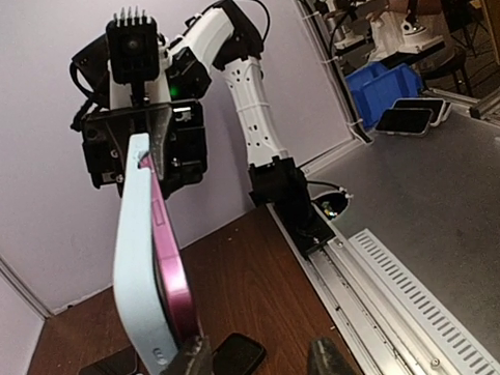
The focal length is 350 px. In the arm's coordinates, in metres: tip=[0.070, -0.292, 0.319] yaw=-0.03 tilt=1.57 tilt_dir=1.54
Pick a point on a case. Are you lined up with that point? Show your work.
Case: pixel (135, 255)
Spot straight below the gripper: below the picture
Gap right in the picture ≈ -0.019 m
Gap up in the picture ≈ 0.012 m
Picture right, in the arm's axes = (cos(yaw), sin(yaw)) = (cos(-0.03), sin(-0.03)) = (1.000, -0.030)
Picture up, in the arm's axes = (-sin(yaw), cos(yaw)) = (0.030, 1.000)
Move = gap right × picture right + gap up × picture up = -0.019 × (1.000, -0.030) + 0.012 × (0.030, 1.000) = (-0.019, 0.013) m
New position = tip + move = (0.070, -0.292) + (-0.019, 0.013) = (0.051, -0.279) m
Distance to move = √((-0.019)² + 0.013²) = 0.023 m
Lined up (within 0.02 m)? 0.023 ≥ 0.02, so no
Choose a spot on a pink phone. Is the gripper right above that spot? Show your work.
Pink phone: pixel (167, 255)
Spot straight below the gripper: below the picture
Gap right in the picture ≈ -0.012 m
Gap up in the picture ≈ 0.015 m
Picture right, in the arm's axes = (cos(yaw), sin(yaw)) = (cos(-0.03), sin(-0.03)) = (1.000, -0.030)
Picture up, in the arm's axes = (-sin(yaw), cos(yaw)) = (0.030, 1.000)
Move = gap right × picture right + gap up × picture up = -0.012 × (1.000, -0.030) + 0.015 × (0.030, 1.000) = (-0.012, 0.015) m
New position = tip + move = (0.070, -0.292) + (-0.012, 0.015) = (0.058, -0.277) m
Distance to move = √((-0.012)² + 0.015²) = 0.019 m
Lined up (within 0.02 m)? 0.019 < 0.02, so yes
